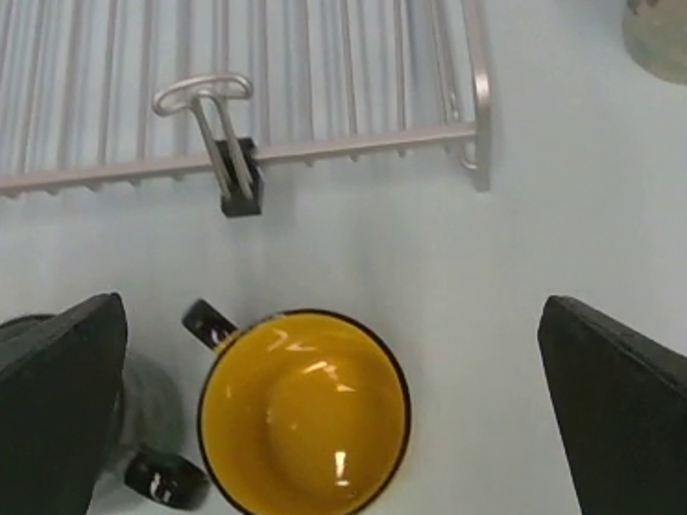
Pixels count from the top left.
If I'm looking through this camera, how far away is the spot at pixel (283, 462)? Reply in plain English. The spot at pixel (283, 462) has a depth from the camera of 35.4cm.
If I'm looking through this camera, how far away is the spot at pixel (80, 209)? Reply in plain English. The spot at pixel (80, 209) has a depth from the camera of 43.6cm.
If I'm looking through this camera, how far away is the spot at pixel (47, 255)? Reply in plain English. The spot at pixel (47, 255) has a depth from the camera of 42.9cm.
